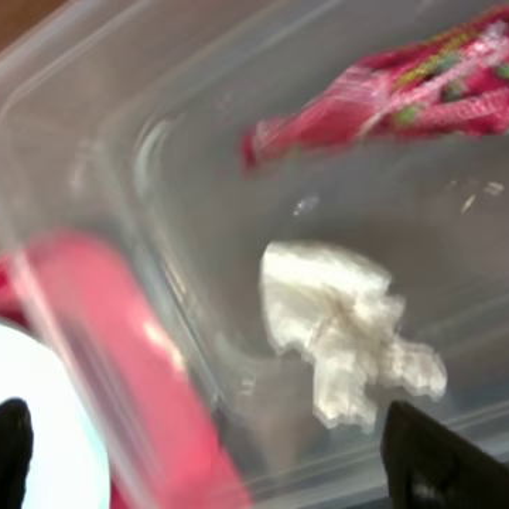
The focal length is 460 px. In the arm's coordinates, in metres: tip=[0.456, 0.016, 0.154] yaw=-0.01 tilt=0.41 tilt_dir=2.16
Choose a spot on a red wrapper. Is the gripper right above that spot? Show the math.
Red wrapper: at (463, 84)
Where the gripper would land: (269, 306)
Error right in the picture ≈ 0.081 m
Error up in the picture ≈ 0.102 m
Picture right, in the arm's axes = (cos(yaw), sin(yaw)) = (cos(-0.01), sin(-0.01)) = (1.000, -0.010)
Picture up, in the arm's axes = (-sin(yaw), cos(yaw)) = (0.010, 1.000)
Move = error right × picture right + error up × picture up = 0.081 × (1.000, -0.010) + 0.102 × (0.010, 1.000) = (0.082, 0.101) m
Target = tip + move = (0.456, 0.016) + (0.082, 0.101) = (0.538, 0.117) m
Length of the move = √(0.082² + 0.101²) = 0.130 m
Lined up (within 0.02 m)? 0.130 ≥ 0.02, so no
